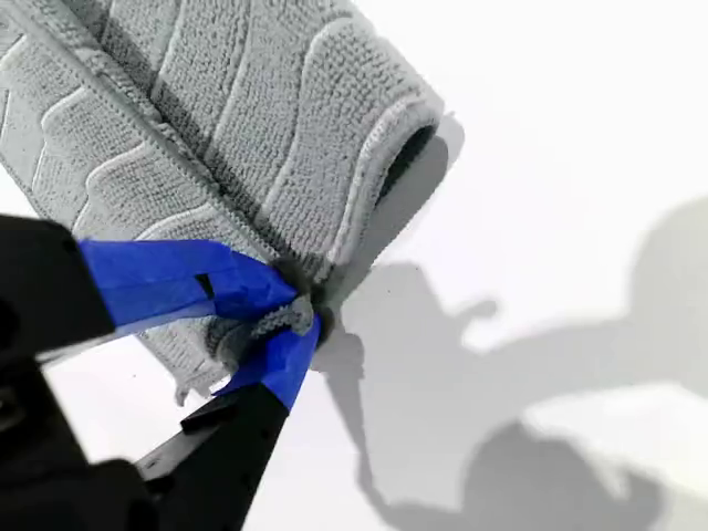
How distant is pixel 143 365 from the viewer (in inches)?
8.17

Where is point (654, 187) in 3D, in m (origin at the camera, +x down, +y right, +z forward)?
(-0.017, 0.064, 0.109)

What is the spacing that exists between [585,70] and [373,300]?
7.8 centimetres

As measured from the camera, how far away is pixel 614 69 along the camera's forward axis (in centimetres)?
10.9

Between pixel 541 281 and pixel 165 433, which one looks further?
pixel 165 433

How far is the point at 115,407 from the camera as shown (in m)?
0.224

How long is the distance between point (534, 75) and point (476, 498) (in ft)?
0.369

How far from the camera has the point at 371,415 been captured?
0.501 ft

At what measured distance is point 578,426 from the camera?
12.6 cm

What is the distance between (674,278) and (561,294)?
23 mm

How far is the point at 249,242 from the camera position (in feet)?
0.425

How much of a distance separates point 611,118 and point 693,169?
2.0cm

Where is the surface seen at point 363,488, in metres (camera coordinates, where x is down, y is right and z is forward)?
(0.071, 0.002, 0.159)

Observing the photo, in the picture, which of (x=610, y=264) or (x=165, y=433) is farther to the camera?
(x=165, y=433)

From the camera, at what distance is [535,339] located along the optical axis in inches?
4.97

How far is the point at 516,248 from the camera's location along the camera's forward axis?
0.406ft

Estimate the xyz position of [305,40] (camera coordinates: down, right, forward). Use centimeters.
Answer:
(-5.1, -1.2, 11.5)

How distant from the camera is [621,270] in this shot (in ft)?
0.376

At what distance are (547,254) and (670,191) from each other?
0.029 m

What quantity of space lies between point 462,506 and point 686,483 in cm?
5.7
